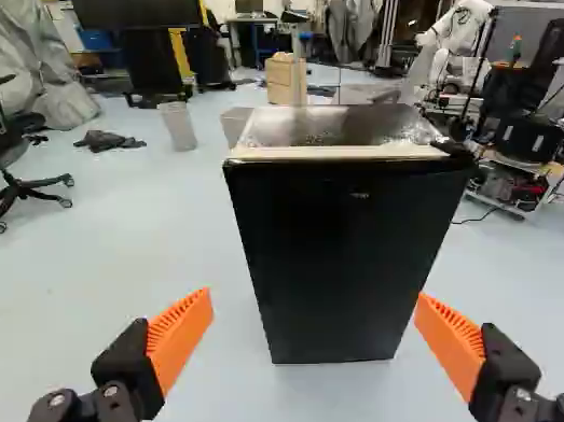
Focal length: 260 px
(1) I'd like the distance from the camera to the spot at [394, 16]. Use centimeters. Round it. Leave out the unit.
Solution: 468
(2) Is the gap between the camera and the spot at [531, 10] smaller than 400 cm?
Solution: yes
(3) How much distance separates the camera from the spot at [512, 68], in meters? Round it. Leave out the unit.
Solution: 2.00
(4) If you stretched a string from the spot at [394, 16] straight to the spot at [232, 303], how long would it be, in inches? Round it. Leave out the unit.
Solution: 223
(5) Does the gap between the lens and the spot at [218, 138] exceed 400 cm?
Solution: no
